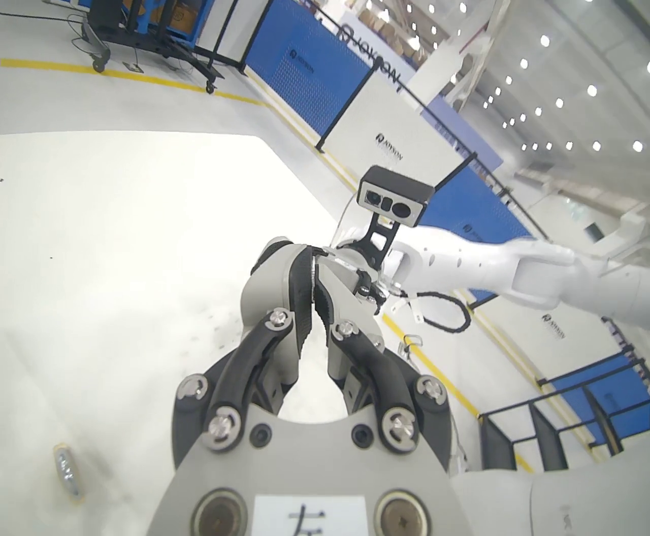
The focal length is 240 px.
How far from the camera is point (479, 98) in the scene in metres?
4.716

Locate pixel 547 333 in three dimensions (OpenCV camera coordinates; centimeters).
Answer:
(298.9, 83.1, 294.2)

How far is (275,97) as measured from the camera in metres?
3.041

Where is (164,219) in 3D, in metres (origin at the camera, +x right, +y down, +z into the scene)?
(-0.220, -0.072, 0.348)

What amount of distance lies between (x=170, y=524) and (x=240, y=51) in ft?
13.113

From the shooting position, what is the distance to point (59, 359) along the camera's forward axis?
0.657 feet

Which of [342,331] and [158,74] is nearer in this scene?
[342,331]

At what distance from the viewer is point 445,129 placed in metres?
2.382

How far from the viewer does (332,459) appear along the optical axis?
0.055 m

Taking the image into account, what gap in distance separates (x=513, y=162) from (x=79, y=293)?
22.439ft

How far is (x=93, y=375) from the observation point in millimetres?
210

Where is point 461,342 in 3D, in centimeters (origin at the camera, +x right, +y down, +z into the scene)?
(150.2, 75.5, 243.7)

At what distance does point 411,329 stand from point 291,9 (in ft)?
11.753

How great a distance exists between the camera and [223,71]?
2.638 metres

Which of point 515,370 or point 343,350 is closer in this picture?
point 343,350

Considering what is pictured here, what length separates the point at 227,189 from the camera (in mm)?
475

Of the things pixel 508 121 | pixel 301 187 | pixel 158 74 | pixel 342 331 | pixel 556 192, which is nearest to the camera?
pixel 342 331

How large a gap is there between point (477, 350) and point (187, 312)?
307.1cm

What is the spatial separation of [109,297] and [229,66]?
12.205ft

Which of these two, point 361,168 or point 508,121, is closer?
point 361,168

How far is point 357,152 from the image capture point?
2.932 metres

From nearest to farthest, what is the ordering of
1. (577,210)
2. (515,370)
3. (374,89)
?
(374,89)
(515,370)
(577,210)

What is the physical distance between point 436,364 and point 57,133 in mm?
2304
